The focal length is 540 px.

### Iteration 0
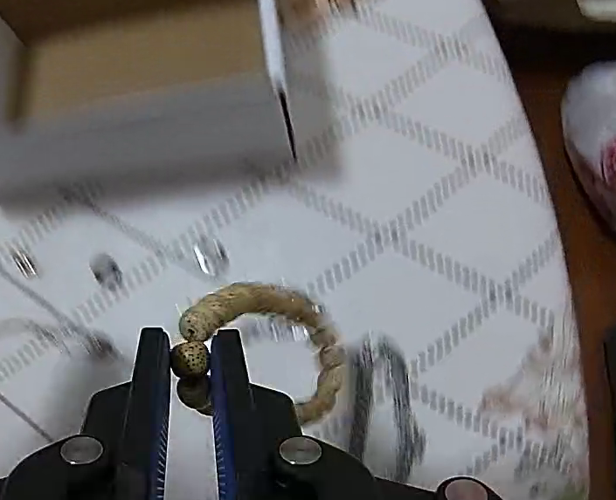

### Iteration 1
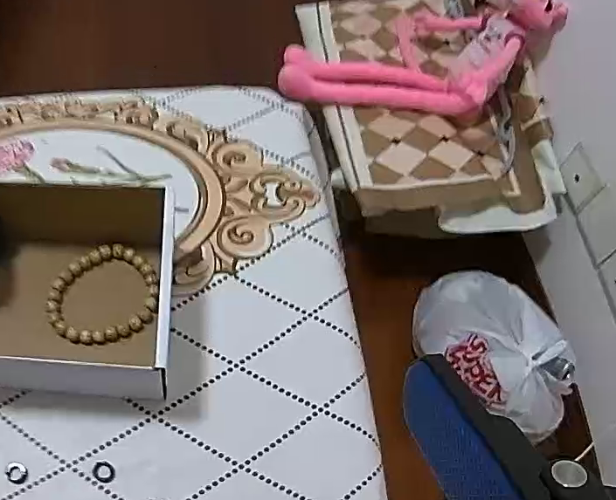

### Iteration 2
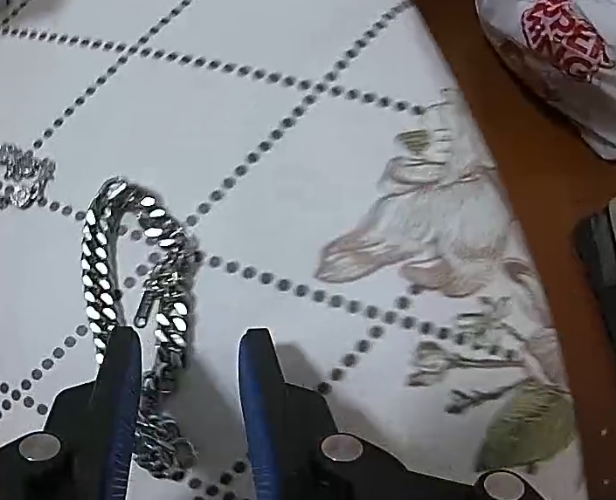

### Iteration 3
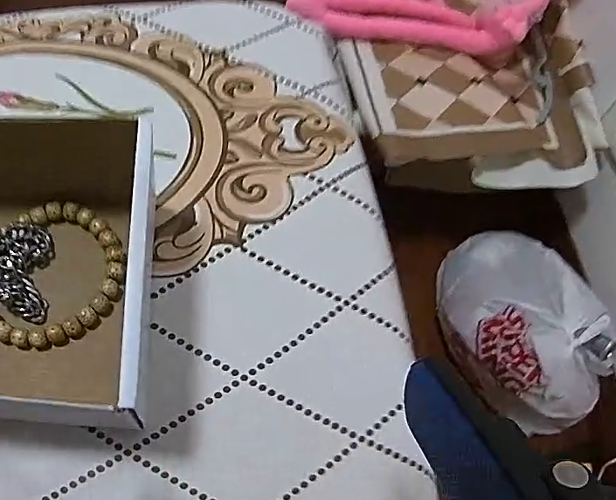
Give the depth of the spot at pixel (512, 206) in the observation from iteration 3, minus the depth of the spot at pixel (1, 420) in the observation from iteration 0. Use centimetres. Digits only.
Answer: 63.4
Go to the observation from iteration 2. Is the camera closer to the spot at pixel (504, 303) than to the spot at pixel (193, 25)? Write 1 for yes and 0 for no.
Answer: 1
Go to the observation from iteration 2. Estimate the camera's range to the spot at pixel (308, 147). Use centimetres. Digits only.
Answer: 14.7
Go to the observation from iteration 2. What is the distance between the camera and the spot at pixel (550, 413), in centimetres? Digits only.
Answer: 12.8
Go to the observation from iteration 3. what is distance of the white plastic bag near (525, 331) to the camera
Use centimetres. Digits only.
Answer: 58.7
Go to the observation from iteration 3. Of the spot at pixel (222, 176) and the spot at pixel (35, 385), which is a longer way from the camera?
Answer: spot at pixel (222, 176)
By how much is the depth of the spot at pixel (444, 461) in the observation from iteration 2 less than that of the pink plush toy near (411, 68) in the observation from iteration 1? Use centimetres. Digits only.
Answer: 74.8
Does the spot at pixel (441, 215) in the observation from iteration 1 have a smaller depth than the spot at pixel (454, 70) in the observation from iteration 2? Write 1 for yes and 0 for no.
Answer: 0
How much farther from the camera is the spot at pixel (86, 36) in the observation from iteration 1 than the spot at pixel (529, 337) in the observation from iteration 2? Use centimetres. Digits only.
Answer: 98.7
